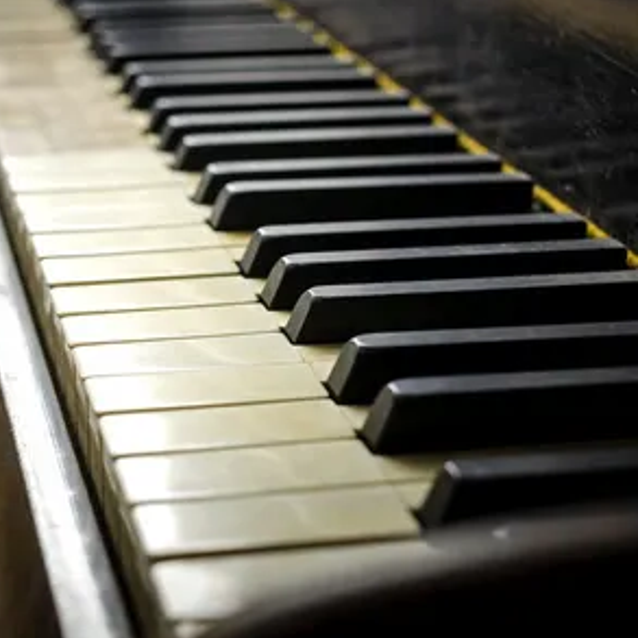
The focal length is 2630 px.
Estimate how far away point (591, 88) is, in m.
0.701
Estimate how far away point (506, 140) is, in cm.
74.5
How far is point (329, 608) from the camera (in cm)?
51.2
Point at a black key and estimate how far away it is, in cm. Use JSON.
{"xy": [434, 264], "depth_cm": 67.0}
